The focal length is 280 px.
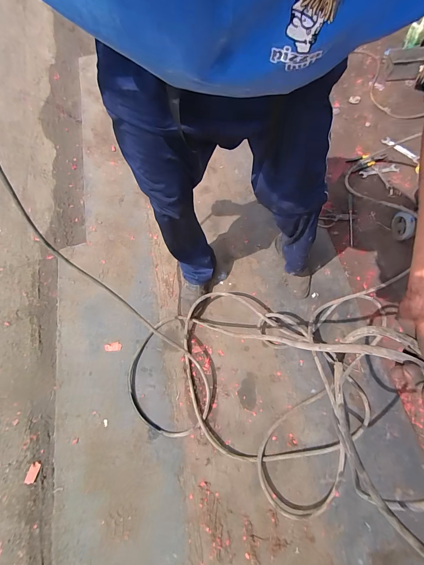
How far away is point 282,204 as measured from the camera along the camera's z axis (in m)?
0.692

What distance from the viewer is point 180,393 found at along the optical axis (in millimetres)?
1029

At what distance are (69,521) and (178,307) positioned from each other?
81.3cm

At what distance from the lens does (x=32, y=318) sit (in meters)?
1.219

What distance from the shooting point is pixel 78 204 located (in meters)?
1.397

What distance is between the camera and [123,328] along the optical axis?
3.776ft

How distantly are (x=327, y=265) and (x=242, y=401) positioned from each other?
635mm

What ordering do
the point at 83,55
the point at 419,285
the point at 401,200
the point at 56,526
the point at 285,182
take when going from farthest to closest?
the point at 83,55 → the point at 401,200 → the point at 56,526 → the point at 285,182 → the point at 419,285

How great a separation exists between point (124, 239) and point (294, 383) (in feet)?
3.126

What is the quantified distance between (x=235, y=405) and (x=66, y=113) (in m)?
1.835

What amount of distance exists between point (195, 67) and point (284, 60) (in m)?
0.071

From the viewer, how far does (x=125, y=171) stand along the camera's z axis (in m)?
1.441

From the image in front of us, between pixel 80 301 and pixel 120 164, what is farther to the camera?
pixel 120 164

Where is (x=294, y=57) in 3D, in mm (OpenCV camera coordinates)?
(61, -167, 205)

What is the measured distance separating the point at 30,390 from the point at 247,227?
1.141 meters

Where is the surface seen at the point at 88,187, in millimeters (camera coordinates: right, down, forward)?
(-640, -494, 1429)

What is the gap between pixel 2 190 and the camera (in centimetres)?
144.8

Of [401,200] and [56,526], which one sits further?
[401,200]

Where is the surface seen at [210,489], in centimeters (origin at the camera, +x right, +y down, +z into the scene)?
(-0.3, 69.0, 92.1)

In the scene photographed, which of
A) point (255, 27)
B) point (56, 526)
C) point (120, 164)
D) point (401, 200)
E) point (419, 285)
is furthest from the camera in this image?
point (120, 164)

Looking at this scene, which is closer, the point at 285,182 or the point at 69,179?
the point at 285,182

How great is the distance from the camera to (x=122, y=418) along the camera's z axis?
1030 millimetres

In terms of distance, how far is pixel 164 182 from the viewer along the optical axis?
0.645m
